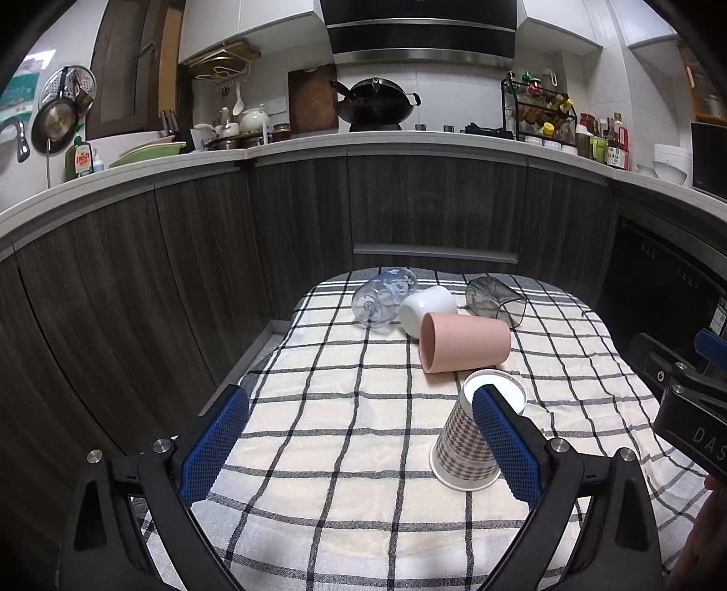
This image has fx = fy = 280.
(1) teleop here, will the pink cup at [453, 341] fit between the pads at 3 centimeters open? Answer in JSON.
Solution: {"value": false}
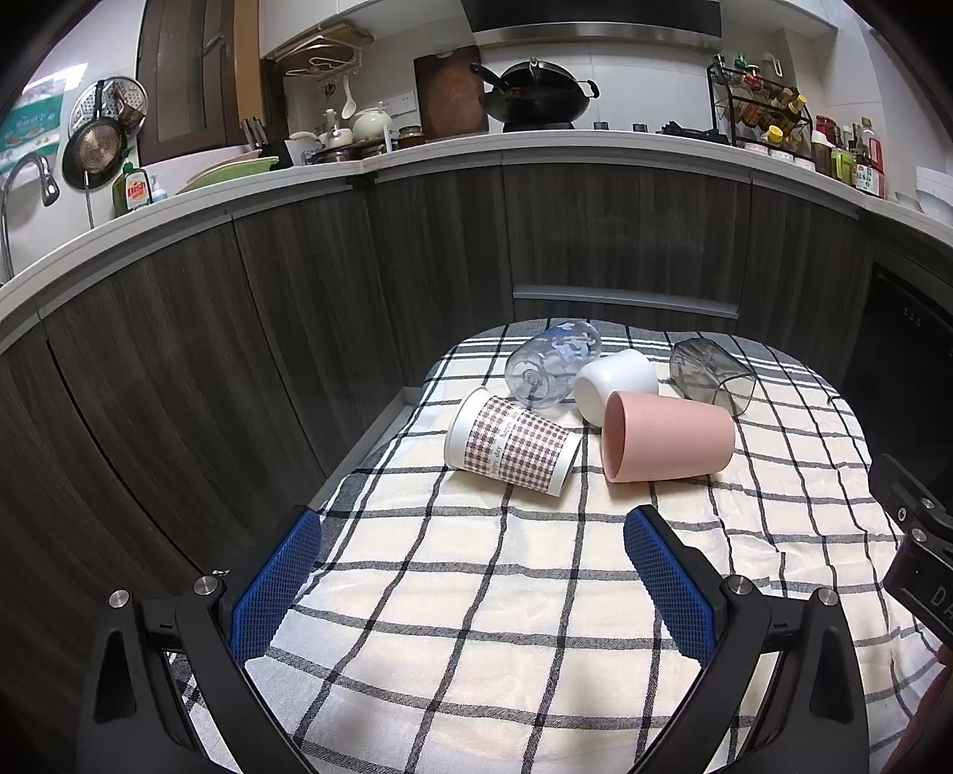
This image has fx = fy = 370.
(2) teleop here, will the checked paper cup at [494, 439] fit between the pads at 4 centimeters open? Answer in JSON.
Solution: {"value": false}
